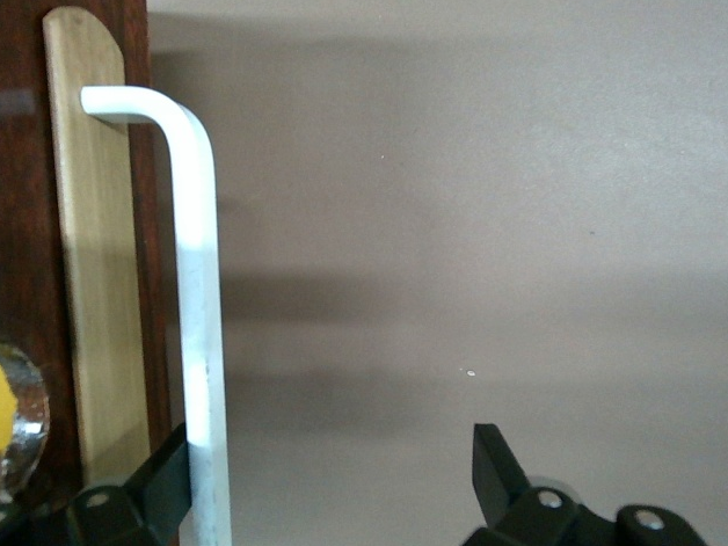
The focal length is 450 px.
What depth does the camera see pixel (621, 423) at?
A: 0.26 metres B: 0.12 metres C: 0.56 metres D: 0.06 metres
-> A: 0.26 metres
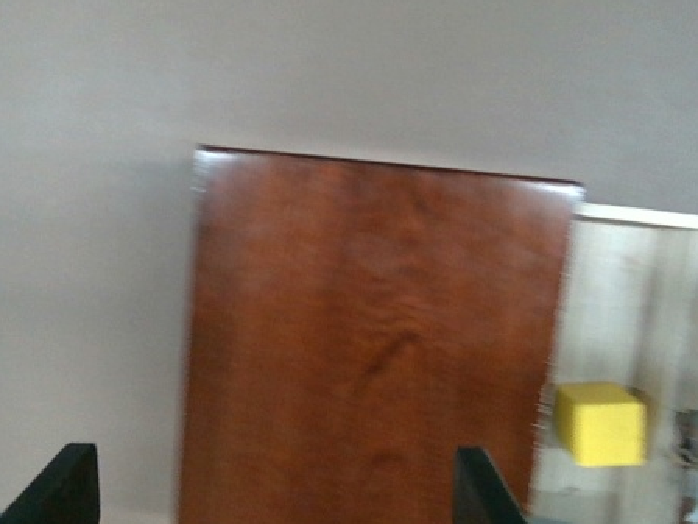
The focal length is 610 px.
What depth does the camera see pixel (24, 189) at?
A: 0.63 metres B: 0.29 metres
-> A: 0.63 metres
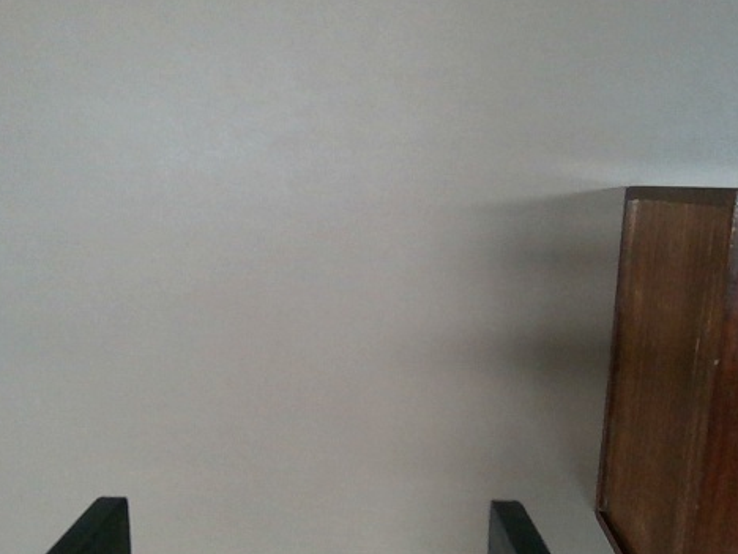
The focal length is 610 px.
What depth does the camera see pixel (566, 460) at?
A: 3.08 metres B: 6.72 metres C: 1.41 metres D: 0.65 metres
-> D: 0.65 metres
